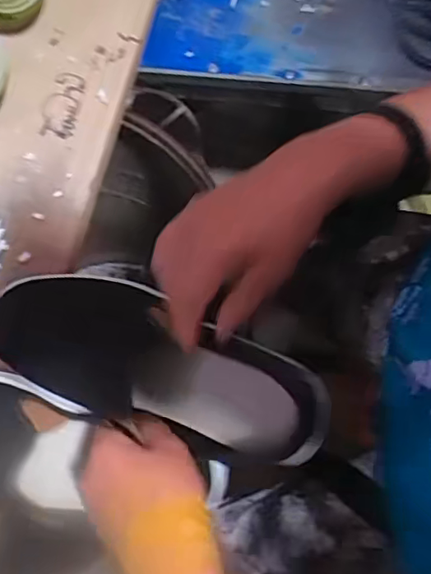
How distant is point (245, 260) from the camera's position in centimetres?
32.5

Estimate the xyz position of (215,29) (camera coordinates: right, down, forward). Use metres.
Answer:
(0.000, -0.303, 0.641)

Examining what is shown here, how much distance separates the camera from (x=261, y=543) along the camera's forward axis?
21.21 inches

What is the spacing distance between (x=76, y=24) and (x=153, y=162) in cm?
18.7

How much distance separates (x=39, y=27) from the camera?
0.583 m

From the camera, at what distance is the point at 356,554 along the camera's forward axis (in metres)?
0.488

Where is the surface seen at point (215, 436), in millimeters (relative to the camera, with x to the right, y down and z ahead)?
(0, 108, 405)

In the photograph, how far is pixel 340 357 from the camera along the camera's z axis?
58.9 cm

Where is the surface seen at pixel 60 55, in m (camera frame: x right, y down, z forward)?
(-0.163, -0.243, 0.578)

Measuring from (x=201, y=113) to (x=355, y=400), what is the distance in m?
0.700

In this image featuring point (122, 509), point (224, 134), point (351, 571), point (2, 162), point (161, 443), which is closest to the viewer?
point (122, 509)

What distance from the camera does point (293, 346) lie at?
0.596 meters

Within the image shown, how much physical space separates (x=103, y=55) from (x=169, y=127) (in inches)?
21.33

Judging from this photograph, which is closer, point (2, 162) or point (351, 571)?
point (351, 571)

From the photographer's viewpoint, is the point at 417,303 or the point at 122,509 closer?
the point at 122,509

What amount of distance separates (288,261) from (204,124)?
0.850 m

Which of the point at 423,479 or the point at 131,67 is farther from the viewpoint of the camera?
the point at 131,67

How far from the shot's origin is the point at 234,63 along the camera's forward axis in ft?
2.034

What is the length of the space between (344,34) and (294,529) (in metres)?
0.536

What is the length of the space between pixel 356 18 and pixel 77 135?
0.354 m

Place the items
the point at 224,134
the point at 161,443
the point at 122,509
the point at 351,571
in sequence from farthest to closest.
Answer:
the point at 224,134
the point at 351,571
the point at 161,443
the point at 122,509

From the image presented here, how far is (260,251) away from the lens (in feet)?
1.067

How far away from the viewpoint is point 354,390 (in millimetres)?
583
